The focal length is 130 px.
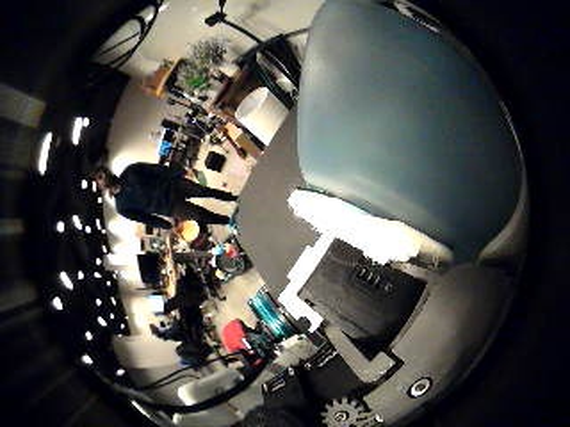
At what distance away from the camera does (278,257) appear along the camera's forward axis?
15.54 inches

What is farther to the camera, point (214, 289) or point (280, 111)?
point (214, 289)

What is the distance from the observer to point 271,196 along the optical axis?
1.474 ft

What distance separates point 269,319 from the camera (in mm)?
483

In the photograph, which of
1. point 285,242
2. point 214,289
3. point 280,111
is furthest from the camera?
point 214,289

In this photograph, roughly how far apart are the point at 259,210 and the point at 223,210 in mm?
1736

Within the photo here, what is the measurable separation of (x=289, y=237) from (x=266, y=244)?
3.73 inches

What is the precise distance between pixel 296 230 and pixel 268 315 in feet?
1.382

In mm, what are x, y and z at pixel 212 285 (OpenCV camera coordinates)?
(-1362, 1454, 2256)

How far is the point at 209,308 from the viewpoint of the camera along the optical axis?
6.910 ft

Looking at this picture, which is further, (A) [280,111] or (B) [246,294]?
(B) [246,294]

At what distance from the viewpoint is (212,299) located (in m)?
2.255

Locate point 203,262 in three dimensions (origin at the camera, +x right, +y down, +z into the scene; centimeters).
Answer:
(-146.8, 96.4, 221.9)

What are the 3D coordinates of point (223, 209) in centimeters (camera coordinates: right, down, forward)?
(-92.3, -2.0, 200.9)

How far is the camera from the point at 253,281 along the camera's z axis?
163.3 cm

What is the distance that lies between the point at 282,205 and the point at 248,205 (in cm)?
16.7

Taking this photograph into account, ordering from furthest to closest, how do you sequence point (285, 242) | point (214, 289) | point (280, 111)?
point (214, 289)
point (280, 111)
point (285, 242)

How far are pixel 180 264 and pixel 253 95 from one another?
3.834m

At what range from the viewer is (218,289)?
2.148 meters

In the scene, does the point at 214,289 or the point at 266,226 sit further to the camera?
the point at 214,289

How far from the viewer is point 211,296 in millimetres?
2227

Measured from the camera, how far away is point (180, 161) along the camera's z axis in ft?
9.475

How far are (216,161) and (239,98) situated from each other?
1556 millimetres
